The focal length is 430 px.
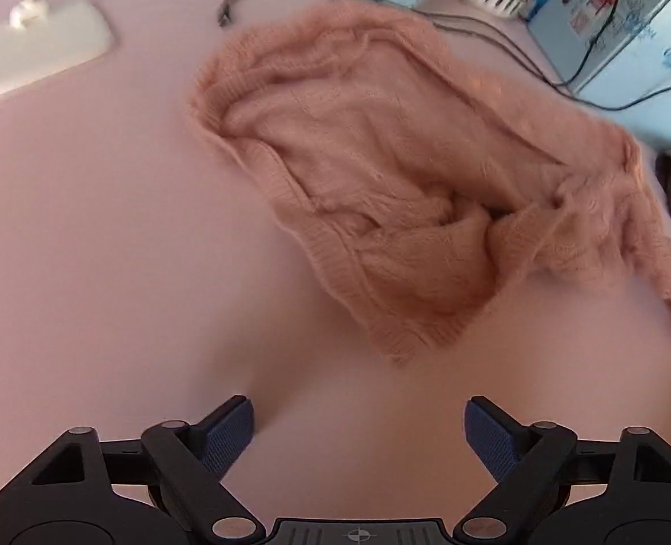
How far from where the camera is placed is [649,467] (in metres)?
0.068

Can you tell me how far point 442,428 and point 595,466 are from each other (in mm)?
111

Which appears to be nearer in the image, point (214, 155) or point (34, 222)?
point (34, 222)

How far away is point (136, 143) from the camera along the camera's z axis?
0.689 feet

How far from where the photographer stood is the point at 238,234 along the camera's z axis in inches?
7.95

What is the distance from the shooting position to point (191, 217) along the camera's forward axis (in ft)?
0.649

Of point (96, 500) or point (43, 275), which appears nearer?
point (96, 500)

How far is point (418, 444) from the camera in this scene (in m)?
0.177

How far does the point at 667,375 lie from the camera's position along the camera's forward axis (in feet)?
0.848

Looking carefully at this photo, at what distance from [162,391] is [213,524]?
0.108m

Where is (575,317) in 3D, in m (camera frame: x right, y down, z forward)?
(0.158, 0.028, 0.249)

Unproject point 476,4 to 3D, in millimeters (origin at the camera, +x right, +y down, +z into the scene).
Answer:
(169, -340, 437)

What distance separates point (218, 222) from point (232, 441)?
116 mm

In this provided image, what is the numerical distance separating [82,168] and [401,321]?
7.15 inches

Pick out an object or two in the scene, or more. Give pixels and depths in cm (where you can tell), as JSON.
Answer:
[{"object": "pink table", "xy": [46, 249], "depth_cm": 16.6}, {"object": "white phone stand", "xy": [38, 40], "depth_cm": 22.3}, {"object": "pink knitted sweater", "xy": [406, 180]}]

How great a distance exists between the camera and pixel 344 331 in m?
0.193

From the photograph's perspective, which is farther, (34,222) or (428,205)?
(428,205)

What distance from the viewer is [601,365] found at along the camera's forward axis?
0.237m
